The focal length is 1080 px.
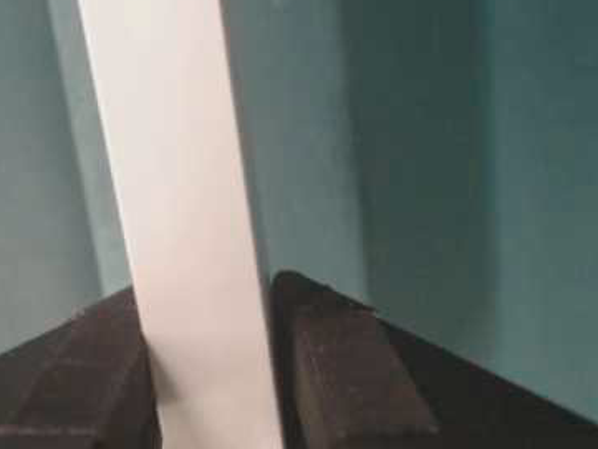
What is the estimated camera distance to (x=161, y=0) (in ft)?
0.368

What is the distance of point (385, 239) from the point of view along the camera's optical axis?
257 millimetres

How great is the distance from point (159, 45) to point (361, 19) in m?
0.129

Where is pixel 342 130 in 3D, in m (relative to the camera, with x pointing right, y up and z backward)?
(0.010, 0.021, -0.247)

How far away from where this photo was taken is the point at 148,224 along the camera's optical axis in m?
0.120

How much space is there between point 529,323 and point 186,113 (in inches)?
6.69

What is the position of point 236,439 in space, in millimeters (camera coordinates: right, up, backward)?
(-8, -26, -129)

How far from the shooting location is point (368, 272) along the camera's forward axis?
0.260 metres

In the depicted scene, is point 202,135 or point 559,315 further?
point 559,315

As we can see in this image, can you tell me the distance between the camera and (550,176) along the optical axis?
0.252 metres

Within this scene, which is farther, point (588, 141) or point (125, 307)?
point (588, 141)

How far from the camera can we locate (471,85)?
0.801ft

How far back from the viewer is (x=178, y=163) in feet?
0.386

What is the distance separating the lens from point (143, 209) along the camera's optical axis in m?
0.120

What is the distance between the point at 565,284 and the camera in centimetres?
26.3

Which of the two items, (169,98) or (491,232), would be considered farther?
(491,232)

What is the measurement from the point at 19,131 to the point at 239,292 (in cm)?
13.6

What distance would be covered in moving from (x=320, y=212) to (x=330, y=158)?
0.014 metres

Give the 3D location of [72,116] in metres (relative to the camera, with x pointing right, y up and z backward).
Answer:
(-0.051, 0.024, -0.242)

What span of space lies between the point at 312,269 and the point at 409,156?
3.6cm

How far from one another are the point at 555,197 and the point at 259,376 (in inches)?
5.71
